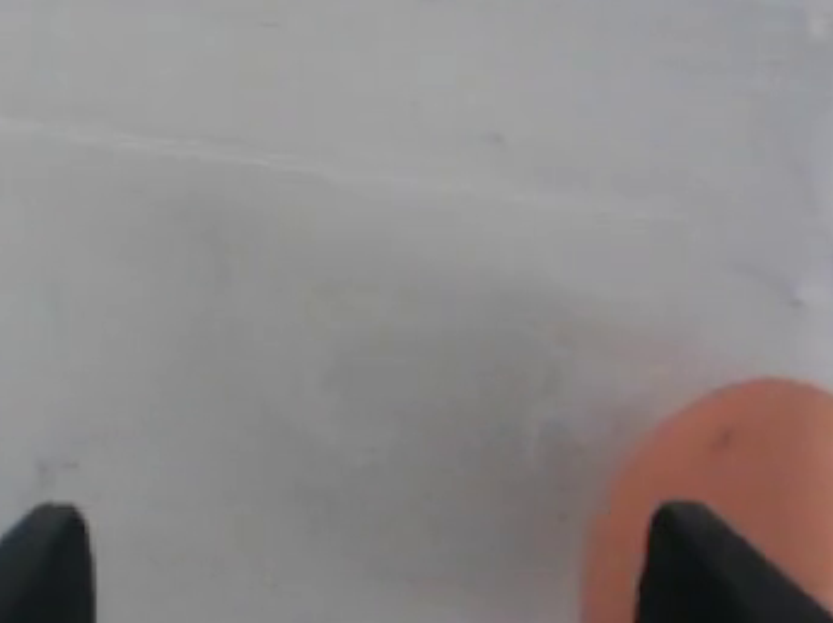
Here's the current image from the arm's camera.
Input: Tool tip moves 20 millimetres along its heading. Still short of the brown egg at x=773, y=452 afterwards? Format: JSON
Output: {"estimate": true}
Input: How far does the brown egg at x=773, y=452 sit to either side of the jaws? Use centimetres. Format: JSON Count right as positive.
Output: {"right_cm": 5.3}
